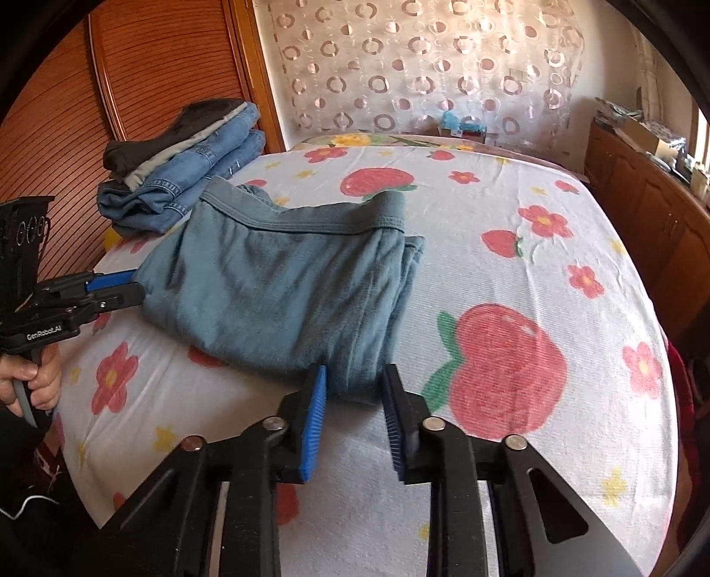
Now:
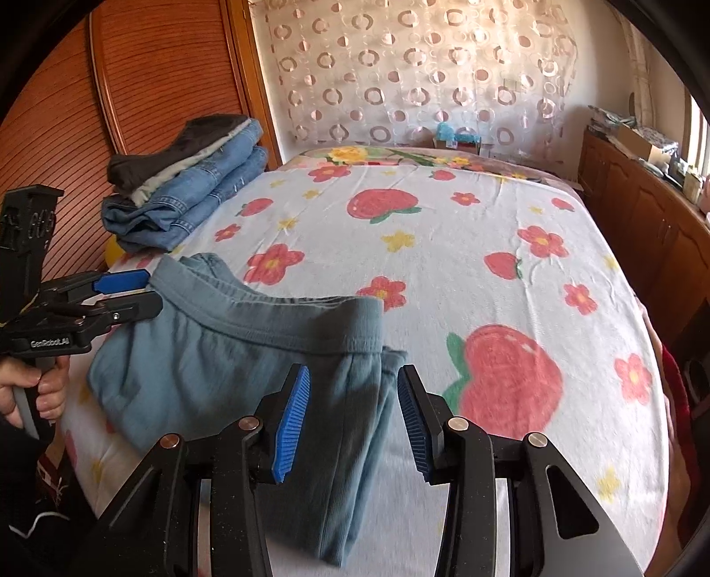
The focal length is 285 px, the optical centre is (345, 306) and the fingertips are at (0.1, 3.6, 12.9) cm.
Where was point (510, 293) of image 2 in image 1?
[510, 272]
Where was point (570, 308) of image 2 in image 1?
[575, 290]
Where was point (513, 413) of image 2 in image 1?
[510, 402]
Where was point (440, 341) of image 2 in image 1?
[430, 321]
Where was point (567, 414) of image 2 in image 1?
[571, 405]
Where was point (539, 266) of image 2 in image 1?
[541, 246]
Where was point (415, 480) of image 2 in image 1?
[393, 475]
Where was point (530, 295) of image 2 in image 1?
[531, 274]
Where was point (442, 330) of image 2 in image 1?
[432, 309]
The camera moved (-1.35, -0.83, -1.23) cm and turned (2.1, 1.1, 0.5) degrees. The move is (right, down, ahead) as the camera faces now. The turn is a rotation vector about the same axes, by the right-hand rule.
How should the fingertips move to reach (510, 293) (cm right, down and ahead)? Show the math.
Match in image 1: (510, 272)
Lens distortion: too large to triangulate
Estimated depth: about 18.0 cm
Right of the camera: about 11.9 cm
Down from the camera: about -0.9 cm
Offset = (right, down, depth) - fingertips = (11.9, -0.9, 18.0) - (0.1, 3.6, 12.9) = (11.8, -4.5, 5.1) cm
Would closing now pinch that exact spot? no
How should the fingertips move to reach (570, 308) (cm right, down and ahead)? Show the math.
Match in image 1: (575, 290)
Lens distortion: too large to triangulate
Estimated depth: about 16.1 cm
Right of the camera: about 16.6 cm
Down from the camera: about 0.1 cm
Offset = (right, down, depth) - fingertips = (16.6, 0.1, 16.1) - (0.1, 3.6, 12.9) = (16.5, -3.5, 3.2) cm
Would closing now pinch that exact spot? no
